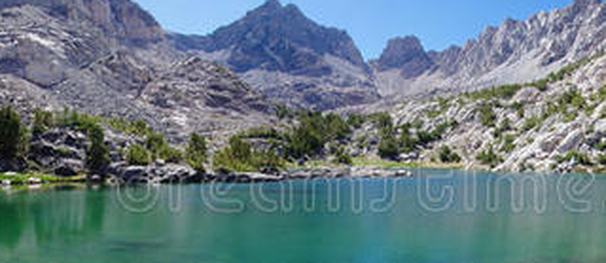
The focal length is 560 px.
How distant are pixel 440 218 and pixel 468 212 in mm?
4905

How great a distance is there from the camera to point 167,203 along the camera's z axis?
6550 cm

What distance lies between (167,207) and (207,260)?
31554 mm

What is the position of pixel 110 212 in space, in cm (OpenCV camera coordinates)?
(-1787, 786, 5547)

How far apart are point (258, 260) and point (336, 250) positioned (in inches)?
198

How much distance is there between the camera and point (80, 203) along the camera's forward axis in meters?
64.9

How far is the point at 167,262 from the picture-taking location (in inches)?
1198

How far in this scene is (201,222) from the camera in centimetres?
4736

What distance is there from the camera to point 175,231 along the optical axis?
138 ft

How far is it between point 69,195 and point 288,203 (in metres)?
29.2

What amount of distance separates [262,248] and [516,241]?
1589 centimetres

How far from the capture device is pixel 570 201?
58663 millimetres

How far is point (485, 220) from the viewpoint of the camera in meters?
44.5

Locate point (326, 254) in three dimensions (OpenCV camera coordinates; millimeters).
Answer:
(1458, 7102, 32008)

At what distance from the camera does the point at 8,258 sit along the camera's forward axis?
32.2 m

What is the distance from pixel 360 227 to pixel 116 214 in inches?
953

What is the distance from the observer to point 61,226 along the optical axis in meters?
46.2

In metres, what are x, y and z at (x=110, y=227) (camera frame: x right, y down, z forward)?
(-14.41, 7.49, 44.65)
